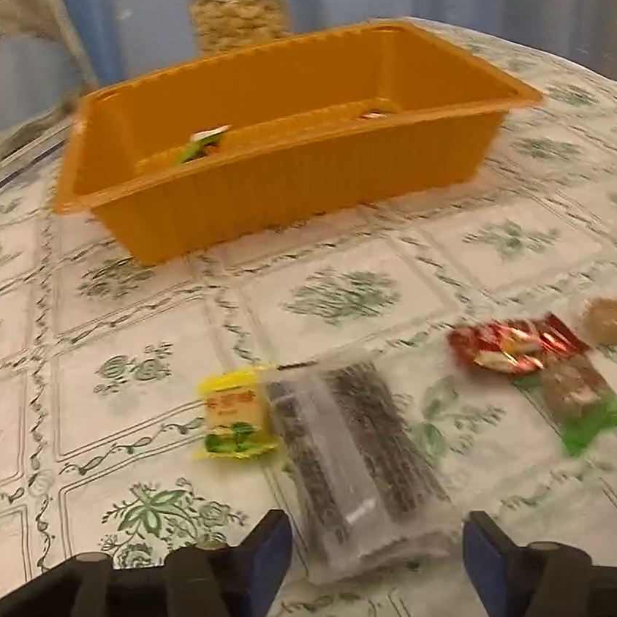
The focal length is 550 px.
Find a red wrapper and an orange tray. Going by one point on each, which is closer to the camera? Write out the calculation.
Red wrapper: pixel (510, 347), depth ~ 20.2 cm
Orange tray: pixel (300, 153), depth ~ 25.1 cm
Compare the depths: 20.2 < 25.1
Closer: red wrapper
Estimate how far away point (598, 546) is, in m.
0.16
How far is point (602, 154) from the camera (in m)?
0.35
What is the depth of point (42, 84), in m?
0.39
